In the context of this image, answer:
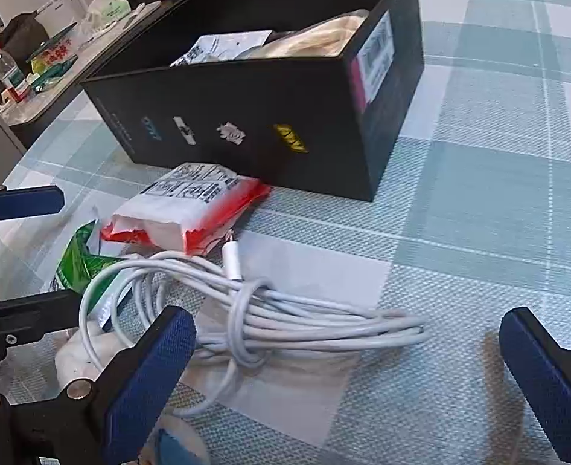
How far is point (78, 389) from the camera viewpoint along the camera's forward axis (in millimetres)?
73

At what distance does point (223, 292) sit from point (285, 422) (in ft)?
0.172

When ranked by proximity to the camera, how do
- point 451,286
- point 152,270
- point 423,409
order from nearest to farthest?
point 423,409 < point 451,286 < point 152,270

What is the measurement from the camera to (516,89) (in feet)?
0.587

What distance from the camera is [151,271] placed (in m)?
0.155

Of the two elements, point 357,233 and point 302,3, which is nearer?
point 357,233

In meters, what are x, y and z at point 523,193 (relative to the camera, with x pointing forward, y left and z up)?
(0.141, -0.106, 0.016)

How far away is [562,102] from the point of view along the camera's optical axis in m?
0.162

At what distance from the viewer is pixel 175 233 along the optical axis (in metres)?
0.153

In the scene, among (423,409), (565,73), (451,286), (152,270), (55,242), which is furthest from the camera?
(55,242)

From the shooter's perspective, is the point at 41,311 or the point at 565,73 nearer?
the point at 41,311

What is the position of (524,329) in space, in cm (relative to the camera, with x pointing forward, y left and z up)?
(8.5, -6.5, -2.9)

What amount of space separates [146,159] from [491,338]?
0.222 m

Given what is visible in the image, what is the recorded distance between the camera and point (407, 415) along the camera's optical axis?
110 millimetres

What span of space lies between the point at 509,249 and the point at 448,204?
34 mm

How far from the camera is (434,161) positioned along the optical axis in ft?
0.549

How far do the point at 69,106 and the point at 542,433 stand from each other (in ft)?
1.701

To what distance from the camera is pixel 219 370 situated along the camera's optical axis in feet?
0.466

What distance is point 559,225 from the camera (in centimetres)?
12.6

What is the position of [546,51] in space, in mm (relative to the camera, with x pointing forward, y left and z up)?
(192, -182, 129)

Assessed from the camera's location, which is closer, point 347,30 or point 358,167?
point 358,167

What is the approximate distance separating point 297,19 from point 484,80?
13.2 cm

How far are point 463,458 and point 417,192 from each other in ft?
0.376
